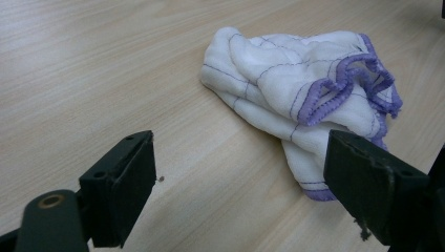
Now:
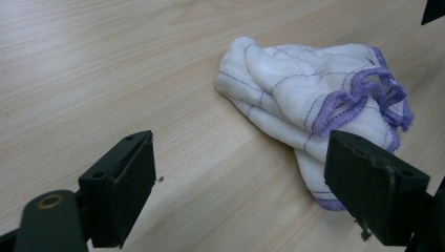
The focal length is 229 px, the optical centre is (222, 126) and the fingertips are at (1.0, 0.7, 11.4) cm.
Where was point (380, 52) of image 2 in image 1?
[368, 39]
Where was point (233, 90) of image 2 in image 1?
[218, 83]
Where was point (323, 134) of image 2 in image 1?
[309, 124]
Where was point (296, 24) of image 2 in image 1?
[283, 14]
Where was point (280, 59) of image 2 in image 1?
[266, 49]
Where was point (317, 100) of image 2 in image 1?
[302, 88]
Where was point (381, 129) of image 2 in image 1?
[368, 116]
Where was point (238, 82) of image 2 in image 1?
[223, 74]
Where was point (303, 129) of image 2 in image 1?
[289, 119]
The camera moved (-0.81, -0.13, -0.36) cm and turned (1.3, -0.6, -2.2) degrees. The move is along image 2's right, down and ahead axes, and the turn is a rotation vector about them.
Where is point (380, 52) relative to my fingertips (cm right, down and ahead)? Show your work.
In image 1: (368, 39)
Lens distortion: small
With the camera's turn undone = (368, 39) rotated by (-1.3, 0.6, 2.2) degrees = (373, 50)
Parallax in x = 373 - 380 = -7 px, too small to triangulate
Depth ~ 19.0 cm
Right of the camera ~ 13.3 cm
Down from the camera ~ -6.2 cm
Offset = (right, down, depth) - fingertips = (13.3, -6.2, 19.0) - (1.0, 0.7, 11.4) = (12.3, -6.9, 7.6) cm
Would closing now pinch that exact spot? no
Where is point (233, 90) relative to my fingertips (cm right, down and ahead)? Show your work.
In image 1: (218, 83)
Lens distortion: small
With the camera's turn undone = (218, 83) rotated by (-1.3, 0.6, 2.2) degrees = (222, 88)
Parallax in x = 222 - 233 = -11 px
Pixels from centre = 222 - 222 = 0 px
Depth = (focal length * move right - pixels from centre * move ahead) / parallax = (229 * (-0.81) - 0 * (-0.36)) / (-11) = (-185.49 - 0) / (-11) = -185.49 / (-11) = 16.9 cm
Right of the camera = (x - centre x) * depth / focal length = (233 - 222) * 16.9 / 229 = 0.8 cm
Down from the camera = (y - centre y) * depth / focal length = (90 - 126) * 16.9 / 229 = -2.7 cm
Offset = (right, down, depth) - fingertips = (0.8, -2.7, 16.9) - (1.0, 0.7, 11.4) = (-0.2, -3.4, 5.5) cm
Would closing now pinch that exact spot? no
